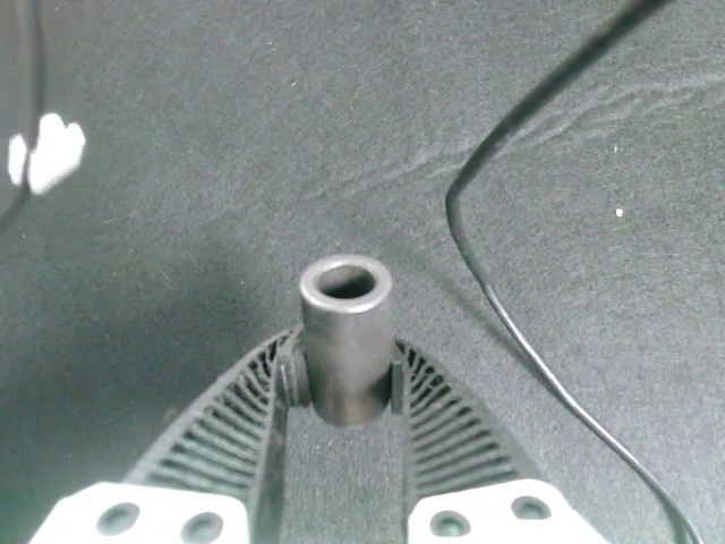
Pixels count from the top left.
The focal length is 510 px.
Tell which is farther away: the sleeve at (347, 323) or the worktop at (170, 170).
Looks like the worktop.
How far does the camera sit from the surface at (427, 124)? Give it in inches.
I'd say 8.7 in.
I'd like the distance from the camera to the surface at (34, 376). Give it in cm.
I'd estimate 20.9 cm.
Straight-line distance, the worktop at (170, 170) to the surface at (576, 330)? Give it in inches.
I get 7.1 in.
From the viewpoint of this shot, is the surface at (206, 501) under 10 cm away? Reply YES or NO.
YES
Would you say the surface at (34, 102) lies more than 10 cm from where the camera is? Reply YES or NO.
YES
